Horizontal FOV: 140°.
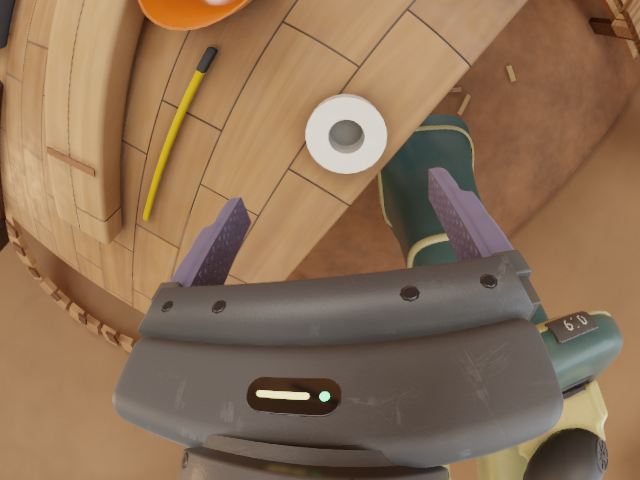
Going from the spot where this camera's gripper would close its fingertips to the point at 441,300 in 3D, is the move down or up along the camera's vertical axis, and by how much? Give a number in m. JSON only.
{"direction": "down", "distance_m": 0.040}

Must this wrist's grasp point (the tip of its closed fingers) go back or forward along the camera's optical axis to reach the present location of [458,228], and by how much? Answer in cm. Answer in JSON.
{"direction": "back", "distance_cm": 5.1}

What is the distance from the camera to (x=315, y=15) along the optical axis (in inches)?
7.30

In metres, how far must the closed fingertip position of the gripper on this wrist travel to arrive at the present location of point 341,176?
0.155

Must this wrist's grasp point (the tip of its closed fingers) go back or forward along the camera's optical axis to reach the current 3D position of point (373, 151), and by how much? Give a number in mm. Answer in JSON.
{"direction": "forward", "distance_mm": 98}

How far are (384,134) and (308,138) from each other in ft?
0.245

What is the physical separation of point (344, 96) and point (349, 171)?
0.078 metres

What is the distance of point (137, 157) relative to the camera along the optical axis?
0.288m

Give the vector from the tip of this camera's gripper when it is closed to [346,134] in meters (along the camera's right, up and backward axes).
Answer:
(0.020, 0.087, -0.114)

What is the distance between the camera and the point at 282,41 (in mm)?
204

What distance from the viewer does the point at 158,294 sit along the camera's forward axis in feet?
0.252

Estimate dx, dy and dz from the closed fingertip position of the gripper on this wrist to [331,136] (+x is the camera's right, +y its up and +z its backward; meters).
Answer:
(0.004, 0.085, -0.117)

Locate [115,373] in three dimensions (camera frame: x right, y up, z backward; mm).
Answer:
(-1638, -1069, -1455)

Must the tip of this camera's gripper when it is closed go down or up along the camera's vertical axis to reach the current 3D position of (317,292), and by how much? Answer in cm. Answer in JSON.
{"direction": "down", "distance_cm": 3.9}

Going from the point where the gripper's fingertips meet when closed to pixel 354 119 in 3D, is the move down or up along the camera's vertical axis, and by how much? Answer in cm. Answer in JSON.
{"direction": "up", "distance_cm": 8.8}

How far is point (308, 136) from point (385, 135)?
0.075 metres

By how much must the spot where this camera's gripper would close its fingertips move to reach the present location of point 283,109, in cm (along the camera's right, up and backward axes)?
(-4.6, 11.1, -10.0)

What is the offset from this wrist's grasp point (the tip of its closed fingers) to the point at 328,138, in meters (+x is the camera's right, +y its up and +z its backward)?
(0.000, 0.075, -0.096)

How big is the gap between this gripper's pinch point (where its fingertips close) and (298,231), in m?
0.205

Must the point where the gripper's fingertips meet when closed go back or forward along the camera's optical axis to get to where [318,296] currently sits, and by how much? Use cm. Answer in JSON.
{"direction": "back", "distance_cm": 8.6}
